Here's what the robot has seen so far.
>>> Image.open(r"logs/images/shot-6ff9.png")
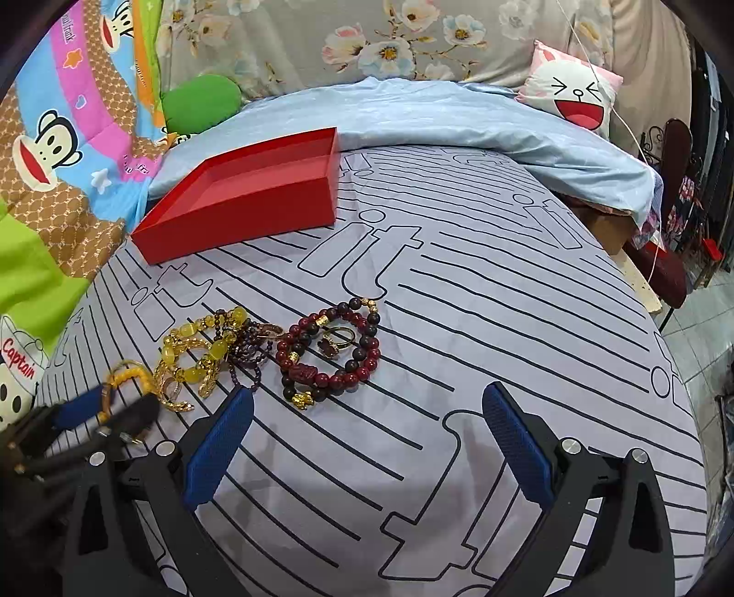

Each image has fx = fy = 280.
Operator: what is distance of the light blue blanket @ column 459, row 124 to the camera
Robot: Roughly 41.4 centimeters
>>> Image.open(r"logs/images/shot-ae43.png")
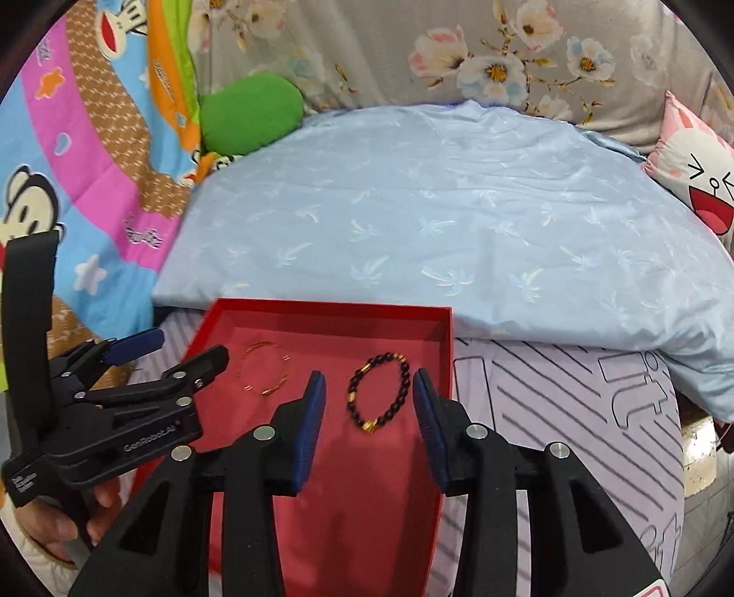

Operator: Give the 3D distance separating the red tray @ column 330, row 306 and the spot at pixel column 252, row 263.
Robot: Roughly 14.0 centimeters
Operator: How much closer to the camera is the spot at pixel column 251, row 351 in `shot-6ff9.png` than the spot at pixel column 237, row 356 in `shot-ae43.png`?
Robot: 10.6 centimeters
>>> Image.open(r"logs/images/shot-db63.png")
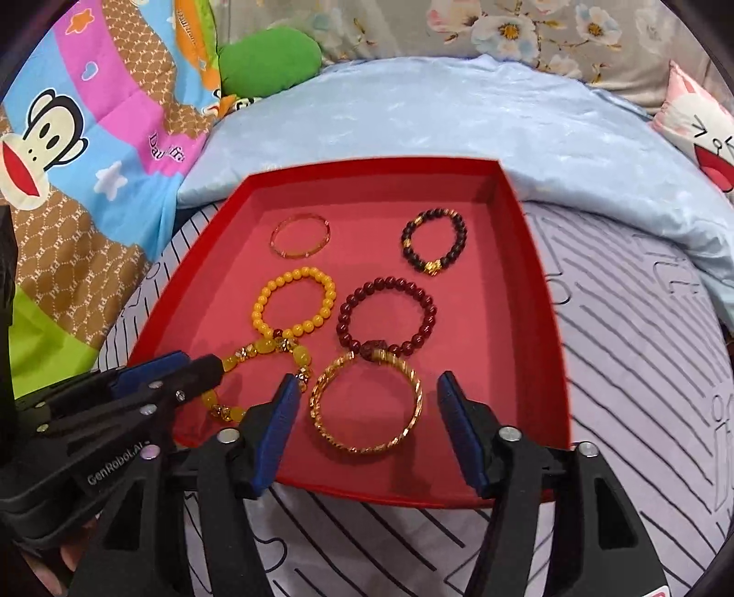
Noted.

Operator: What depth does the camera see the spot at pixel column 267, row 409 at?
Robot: Roughly 8.7 centimeters
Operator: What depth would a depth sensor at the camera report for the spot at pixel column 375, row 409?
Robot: Roughly 14.8 centimeters
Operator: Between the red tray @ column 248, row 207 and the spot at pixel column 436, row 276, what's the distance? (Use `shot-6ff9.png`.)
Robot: Roughly 17.9 centimeters
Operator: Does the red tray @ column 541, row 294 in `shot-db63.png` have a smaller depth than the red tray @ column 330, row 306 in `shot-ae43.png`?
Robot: Yes
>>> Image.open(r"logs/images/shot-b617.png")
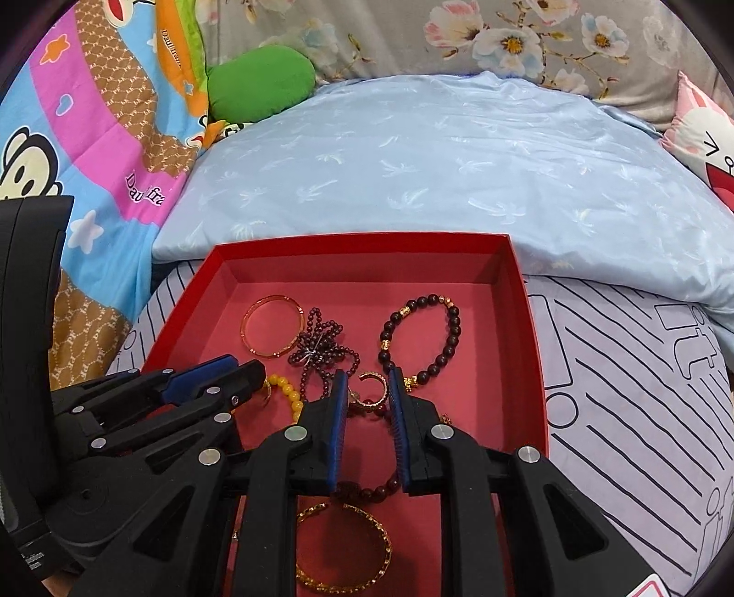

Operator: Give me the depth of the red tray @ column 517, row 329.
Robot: Roughly 14.7 centimeters
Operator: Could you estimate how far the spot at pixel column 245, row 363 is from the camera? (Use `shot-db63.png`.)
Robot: Roughly 17.7 centimeters
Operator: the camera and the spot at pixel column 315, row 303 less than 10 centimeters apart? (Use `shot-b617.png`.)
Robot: No
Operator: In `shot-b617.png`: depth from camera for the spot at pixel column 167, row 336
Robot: Roughly 17.4 centimeters
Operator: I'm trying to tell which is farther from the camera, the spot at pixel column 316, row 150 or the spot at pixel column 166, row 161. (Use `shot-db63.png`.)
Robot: The spot at pixel column 166, row 161
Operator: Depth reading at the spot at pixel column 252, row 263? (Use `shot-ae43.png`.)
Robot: Roughly 32.2 centimeters
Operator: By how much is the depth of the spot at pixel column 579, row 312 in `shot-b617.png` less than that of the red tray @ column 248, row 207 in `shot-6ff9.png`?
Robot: 6.0 centimeters
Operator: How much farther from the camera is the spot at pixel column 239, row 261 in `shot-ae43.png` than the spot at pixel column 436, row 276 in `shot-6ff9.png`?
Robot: 12.5 centimeters
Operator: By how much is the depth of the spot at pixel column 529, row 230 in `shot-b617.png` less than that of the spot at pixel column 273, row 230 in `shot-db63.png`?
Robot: 6.9 centimeters
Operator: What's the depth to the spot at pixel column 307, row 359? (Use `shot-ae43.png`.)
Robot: Roughly 26.8 centimeters
